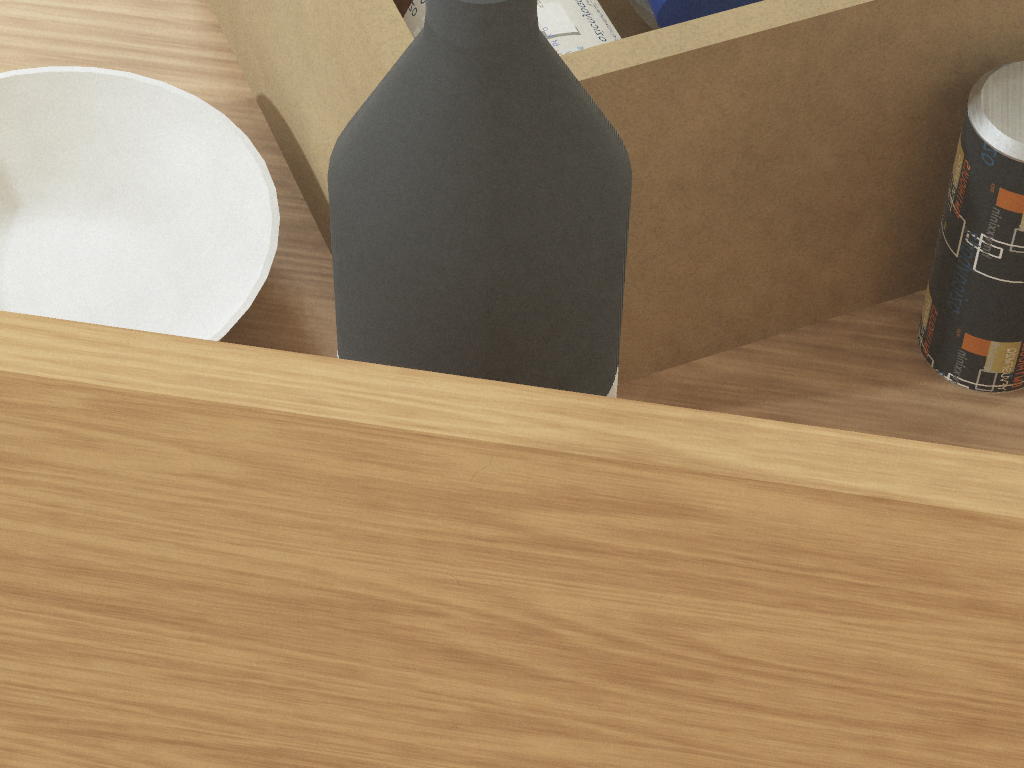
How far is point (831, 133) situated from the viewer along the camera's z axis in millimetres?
906

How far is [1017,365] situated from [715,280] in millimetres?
121

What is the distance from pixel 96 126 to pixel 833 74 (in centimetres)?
31.9

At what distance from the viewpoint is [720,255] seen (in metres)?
0.935

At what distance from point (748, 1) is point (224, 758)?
418 millimetres

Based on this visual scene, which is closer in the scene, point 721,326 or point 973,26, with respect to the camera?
point 973,26

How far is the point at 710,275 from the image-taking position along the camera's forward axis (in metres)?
0.941

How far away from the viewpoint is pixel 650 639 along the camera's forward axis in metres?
0.690

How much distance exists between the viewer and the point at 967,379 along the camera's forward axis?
96.1 centimetres

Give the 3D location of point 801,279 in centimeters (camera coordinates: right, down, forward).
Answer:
(11.2, -4.1, 96.6)

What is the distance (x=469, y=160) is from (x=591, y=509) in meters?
0.102

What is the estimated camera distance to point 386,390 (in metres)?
0.644

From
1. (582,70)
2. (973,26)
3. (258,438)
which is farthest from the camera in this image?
(973,26)

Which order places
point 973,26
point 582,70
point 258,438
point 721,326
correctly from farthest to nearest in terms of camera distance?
point 721,326, point 973,26, point 582,70, point 258,438

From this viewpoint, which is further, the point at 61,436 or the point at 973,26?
the point at 973,26

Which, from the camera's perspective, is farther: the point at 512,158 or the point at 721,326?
the point at 721,326

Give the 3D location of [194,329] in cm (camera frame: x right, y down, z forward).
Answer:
(-12.3, -2.1, 96.7)

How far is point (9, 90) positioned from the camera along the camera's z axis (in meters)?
1.019

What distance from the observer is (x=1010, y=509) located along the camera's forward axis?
0.623 meters

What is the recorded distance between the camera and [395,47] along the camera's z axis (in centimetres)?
84.2

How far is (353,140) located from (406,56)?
3.3 cm

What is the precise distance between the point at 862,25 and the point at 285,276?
26.6 centimetres

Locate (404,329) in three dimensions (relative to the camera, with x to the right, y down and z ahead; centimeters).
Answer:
(-3.1, -1.6, 71.1)
